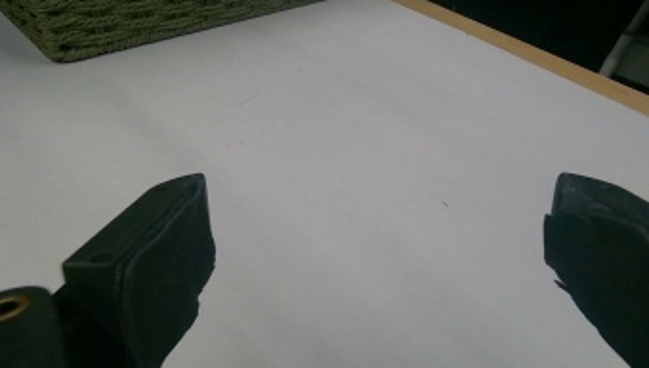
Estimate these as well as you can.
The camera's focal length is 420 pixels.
Input: distance from the surface at <397, 21> to the surface at <583, 124>? Use a full sentence.
Output: The distance of the surface at <397, 21> from the surface at <583, 124> is about 0.202m.
Input: Is the surface at <583, 124> further away from the camera than the surface at <585, 357>?
Output: yep
Input: How far is the surface at <544, 69> located from the surface at <585, 357>? Use a full sentence.
Output: The actual distance between the surface at <544, 69> and the surface at <585, 357> is close to 0.292m.
Input: Camera-to-surface at <397, 21> range? Use a full sentence.
Output: The range from the camera to the surface at <397, 21> is 0.413m.
Input: For this image, determine the depth of the surface at <361, 363>. Use a full sentence.
Output: The z-distance from the camera to the surface at <361, 363> is 0.160m.
Input: Compute the norm of the vector from the surface at <361, 363> to the surface at <577, 246>. Use a full sentence.
Output: The 3D distance between the surface at <361, 363> and the surface at <577, 246> comes to 0.103m.
Input: How much greater is the camera distance to the surface at <455, 117> than to the surface at <577, 246>? Use a full sentence.
Output: The surface at <455, 117> sits deeper in the scene than the surface at <577, 246>, by 0.213m.
Input: camera to the surface at <544, 69> distance pls
Use a full sentence.
Output: In camera coordinates, the surface at <544, 69> has a depth of 0.377m.
